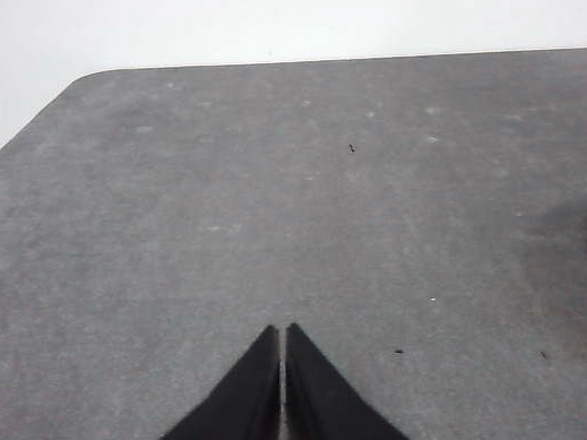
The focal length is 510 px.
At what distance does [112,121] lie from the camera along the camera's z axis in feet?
1.833

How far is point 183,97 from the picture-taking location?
0.613 metres

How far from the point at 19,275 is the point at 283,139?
0.856 feet

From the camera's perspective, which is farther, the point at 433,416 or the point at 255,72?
the point at 255,72

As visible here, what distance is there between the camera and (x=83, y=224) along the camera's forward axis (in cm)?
38.5

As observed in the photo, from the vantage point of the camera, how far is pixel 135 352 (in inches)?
10.93

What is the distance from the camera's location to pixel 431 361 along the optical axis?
10.44 inches

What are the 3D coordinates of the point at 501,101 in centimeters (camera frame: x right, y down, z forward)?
(22.3, -12.7, 55.6)

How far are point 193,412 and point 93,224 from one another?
1.087 ft

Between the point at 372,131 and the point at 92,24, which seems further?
the point at 92,24

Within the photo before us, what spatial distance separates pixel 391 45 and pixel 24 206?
19.50 inches

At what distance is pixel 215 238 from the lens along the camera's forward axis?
1.193 feet

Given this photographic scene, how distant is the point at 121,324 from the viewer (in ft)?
0.969

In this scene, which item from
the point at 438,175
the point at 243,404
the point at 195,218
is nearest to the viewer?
the point at 243,404

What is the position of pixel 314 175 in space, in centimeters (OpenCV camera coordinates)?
(1.8, -3.8, 43.5)

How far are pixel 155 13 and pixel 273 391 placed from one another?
0.656 m

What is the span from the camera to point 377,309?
298 mm

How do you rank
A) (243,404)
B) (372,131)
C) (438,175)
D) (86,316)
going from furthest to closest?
(372,131) → (438,175) → (86,316) → (243,404)

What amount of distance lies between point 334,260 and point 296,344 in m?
0.230

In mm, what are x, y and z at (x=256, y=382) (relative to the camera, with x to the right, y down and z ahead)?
(-7, 29, 93)

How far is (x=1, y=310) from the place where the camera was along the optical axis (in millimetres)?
309

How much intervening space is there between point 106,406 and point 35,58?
587mm

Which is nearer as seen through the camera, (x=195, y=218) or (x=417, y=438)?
(x=417, y=438)
